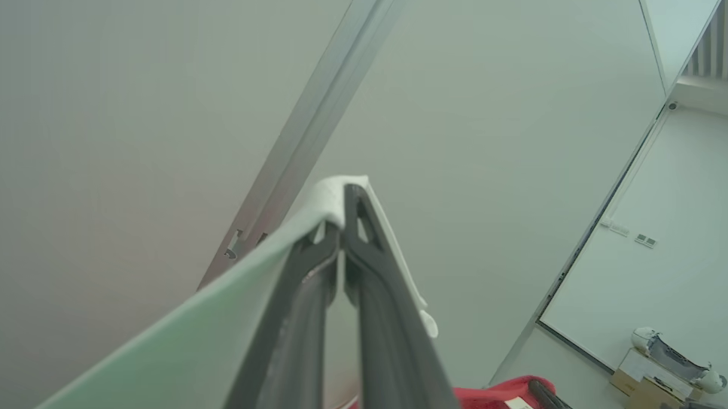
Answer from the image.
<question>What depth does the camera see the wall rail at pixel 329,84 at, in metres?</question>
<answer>0.443 m.</answer>
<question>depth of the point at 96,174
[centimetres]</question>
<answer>32.2 cm.</answer>
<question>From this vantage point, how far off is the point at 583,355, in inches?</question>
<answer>122.8 in.</answer>
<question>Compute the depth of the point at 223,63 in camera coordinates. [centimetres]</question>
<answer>35.3 cm.</answer>
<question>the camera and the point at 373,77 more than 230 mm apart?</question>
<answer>Yes.</answer>
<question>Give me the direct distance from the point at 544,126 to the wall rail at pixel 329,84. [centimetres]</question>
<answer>52.3 cm.</answer>
